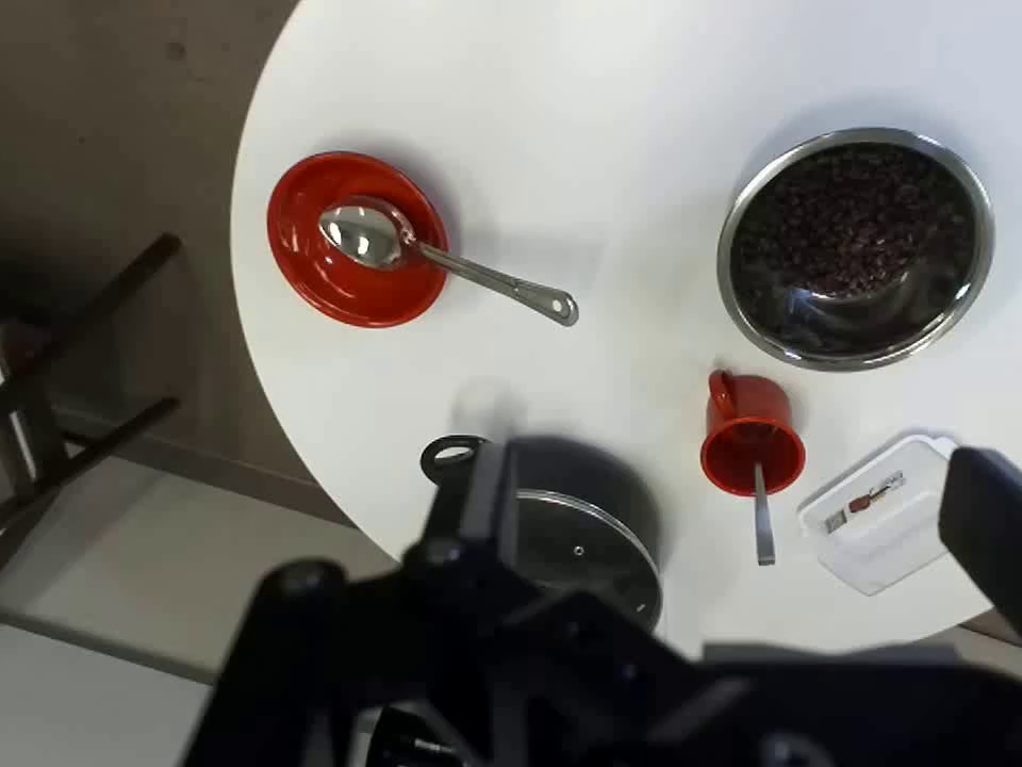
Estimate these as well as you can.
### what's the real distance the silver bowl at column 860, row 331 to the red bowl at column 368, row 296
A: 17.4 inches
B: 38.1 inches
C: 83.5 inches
A

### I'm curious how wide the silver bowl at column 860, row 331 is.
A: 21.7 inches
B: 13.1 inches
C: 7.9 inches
C

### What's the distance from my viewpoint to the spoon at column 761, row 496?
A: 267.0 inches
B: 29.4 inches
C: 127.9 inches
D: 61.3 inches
B

